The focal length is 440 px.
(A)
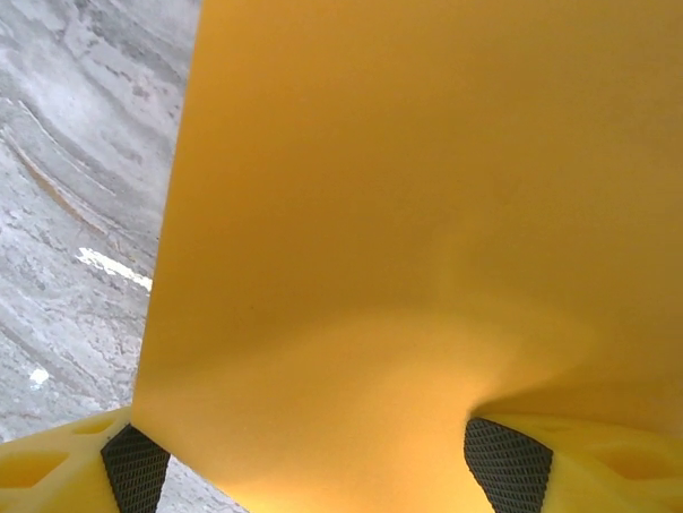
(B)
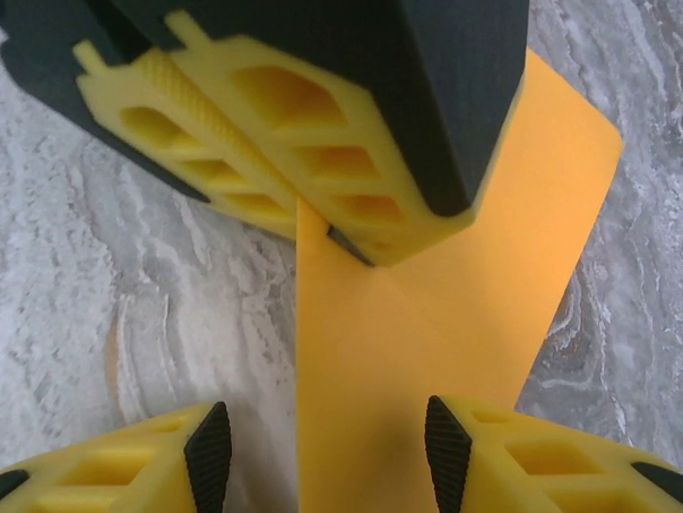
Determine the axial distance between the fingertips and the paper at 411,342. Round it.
2 cm

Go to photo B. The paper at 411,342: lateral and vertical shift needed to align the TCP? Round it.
2 cm to the right / 1 cm up

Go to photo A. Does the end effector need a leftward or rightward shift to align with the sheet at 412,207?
right

